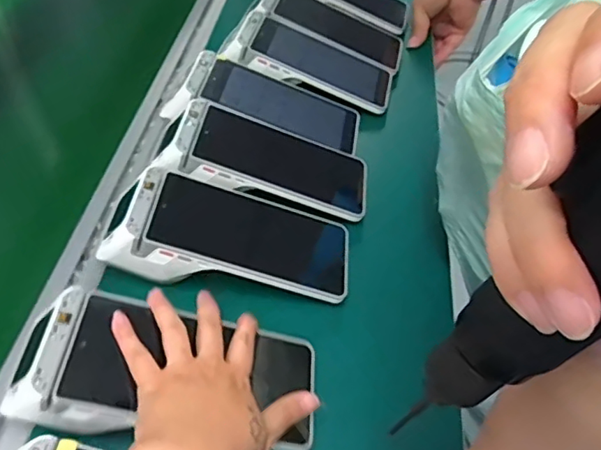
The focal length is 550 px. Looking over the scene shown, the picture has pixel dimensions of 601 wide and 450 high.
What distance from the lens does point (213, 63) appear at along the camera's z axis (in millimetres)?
568

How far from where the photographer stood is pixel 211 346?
14.32 inches

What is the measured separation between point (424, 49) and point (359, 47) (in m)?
0.106

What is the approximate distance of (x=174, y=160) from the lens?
479 mm

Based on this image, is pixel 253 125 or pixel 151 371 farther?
pixel 253 125

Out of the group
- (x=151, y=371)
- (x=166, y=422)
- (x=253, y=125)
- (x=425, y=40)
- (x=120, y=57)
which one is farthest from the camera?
(x=120, y=57)

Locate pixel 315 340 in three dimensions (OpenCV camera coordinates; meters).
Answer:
(0.011, 0.088, 0.427)

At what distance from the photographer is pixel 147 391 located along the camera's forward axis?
0.328 meters

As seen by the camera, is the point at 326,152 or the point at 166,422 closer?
the point at 166,422

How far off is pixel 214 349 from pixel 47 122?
0.982m

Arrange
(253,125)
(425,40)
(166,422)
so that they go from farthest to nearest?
1. (425,40)
2. (253,125)
3. (166,422)

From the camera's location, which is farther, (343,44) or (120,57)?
(120,57)

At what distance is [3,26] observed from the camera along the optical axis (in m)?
1.013

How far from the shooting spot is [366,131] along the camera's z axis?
1.997 feet

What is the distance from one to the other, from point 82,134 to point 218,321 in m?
1.033

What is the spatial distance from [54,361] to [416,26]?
606mm

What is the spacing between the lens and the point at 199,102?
0.521 metres

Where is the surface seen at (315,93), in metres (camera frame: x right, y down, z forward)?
(0.017, -0.145, 0.607)

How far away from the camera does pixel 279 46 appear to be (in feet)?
2.008

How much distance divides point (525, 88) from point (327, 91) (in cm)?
51.1

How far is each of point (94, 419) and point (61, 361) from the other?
0.042 metres

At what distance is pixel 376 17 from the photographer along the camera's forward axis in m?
0.723

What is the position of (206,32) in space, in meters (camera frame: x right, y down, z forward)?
(-0.125, -0.258, 0.728)
